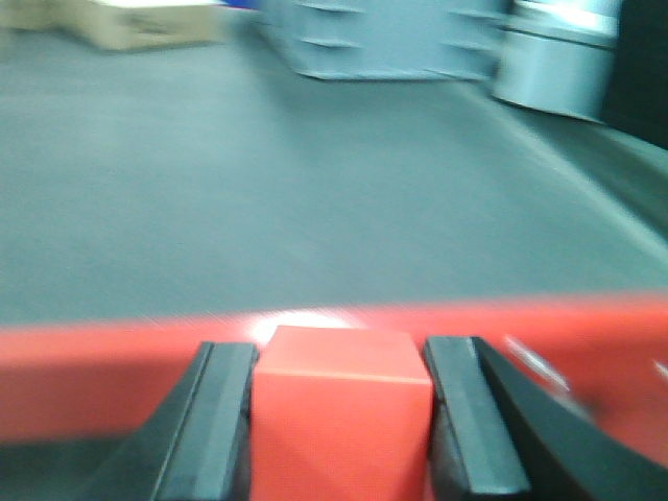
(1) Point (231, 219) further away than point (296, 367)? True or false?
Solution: true
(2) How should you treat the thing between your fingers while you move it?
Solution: Keep a steady, moderate grip on it and lift it clear of nearby edges before moving sideways.
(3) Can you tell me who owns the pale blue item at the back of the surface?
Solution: No, nothing in the photo tells me who owns it.
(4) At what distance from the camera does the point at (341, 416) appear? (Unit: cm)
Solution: around 9.1 cm
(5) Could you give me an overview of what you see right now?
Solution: My dark gripper fingers are at the bottom of the view with a red, block-like object between them, in front of a red edge. Beyond that is a mostly empty dark green-grey surface, with a blurry beige item at the far left and pale blue items towards the far right.
